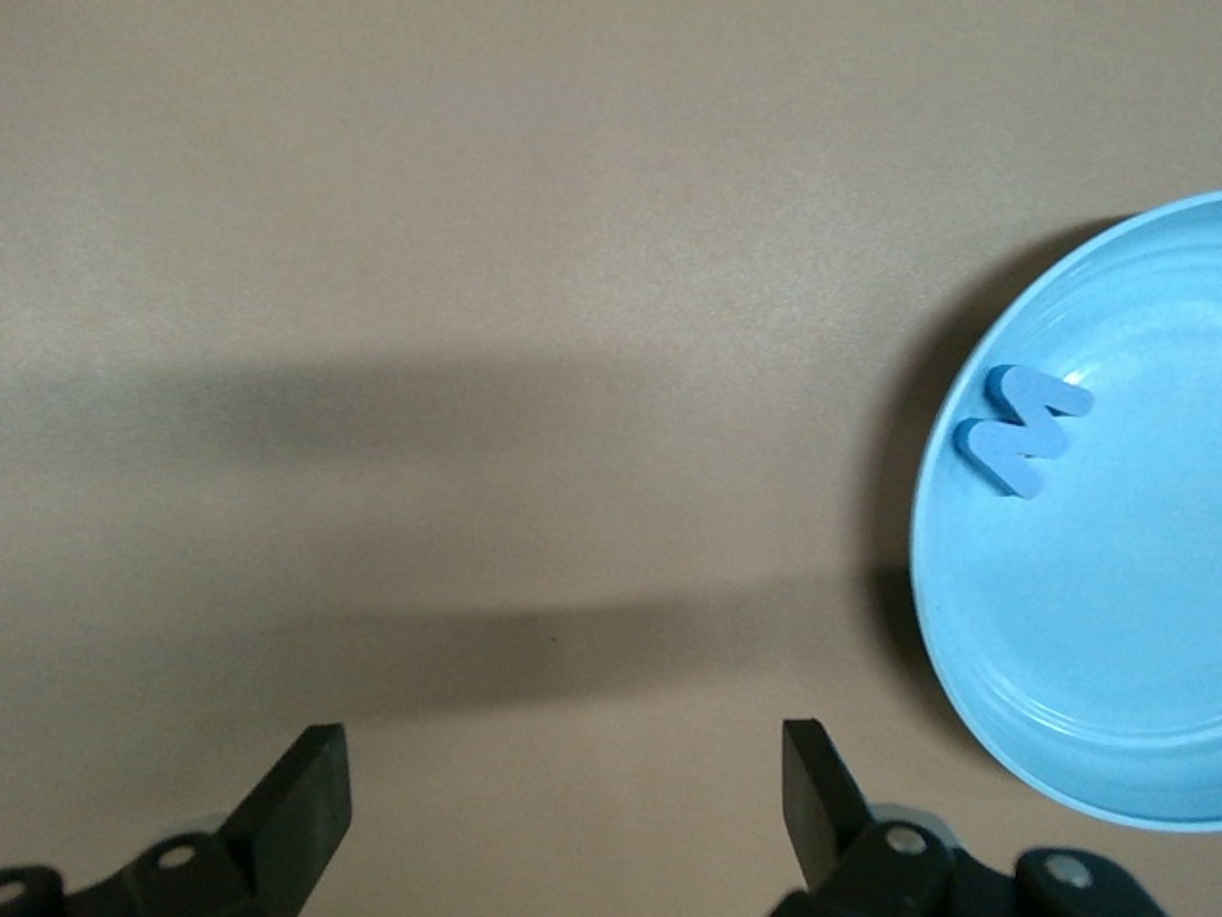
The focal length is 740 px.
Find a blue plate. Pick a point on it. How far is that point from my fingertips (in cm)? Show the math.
Where the fingertips would meet: pixel (566, 730), depth ≈ 16.4 cm
Blue plate: pixel (1066, 516), depth ≈ 23.9 cm
Forward = object depth - fingertip depth = 23.9 - 16.4 = 7.5 cm
Right of the fingertips ≈ 15.8 cm
Down from the fingertips ≈ -4.2 cm
Straight-line distance = √(forward² + right² + down²) = √(7.5² + 15.8² + (-4.2)²) = 18.0 cm
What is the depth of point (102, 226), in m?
0.216
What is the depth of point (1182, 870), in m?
0.264
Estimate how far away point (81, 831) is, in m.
0.242
